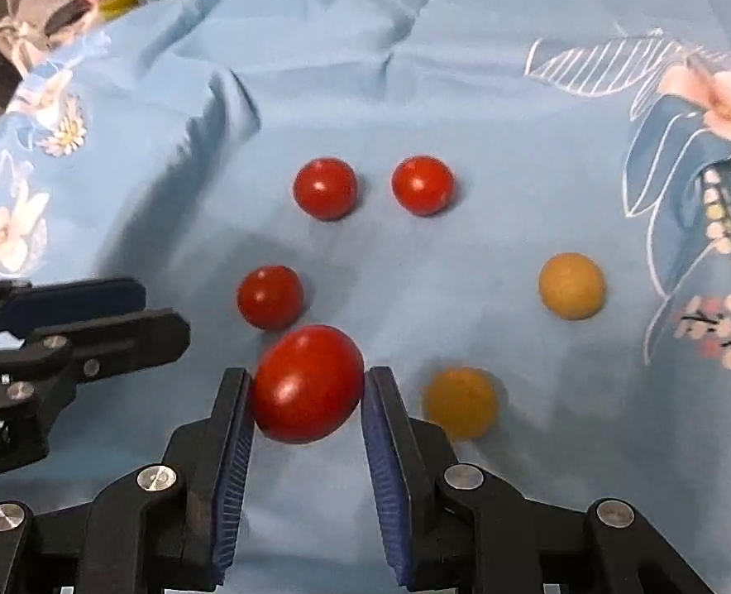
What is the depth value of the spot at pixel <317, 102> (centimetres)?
Roughly 30.1 centimetres from the viewpoint.
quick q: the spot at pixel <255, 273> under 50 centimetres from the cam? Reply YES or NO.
YES.
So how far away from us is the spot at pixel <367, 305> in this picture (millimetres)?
Its depth is about 221 millimetres.
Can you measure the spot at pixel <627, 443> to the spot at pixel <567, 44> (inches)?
They're about 8.6 inches apart.
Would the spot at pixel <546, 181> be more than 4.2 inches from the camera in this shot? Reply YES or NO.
YES.
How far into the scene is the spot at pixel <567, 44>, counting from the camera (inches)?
9.9 inches from the camera.
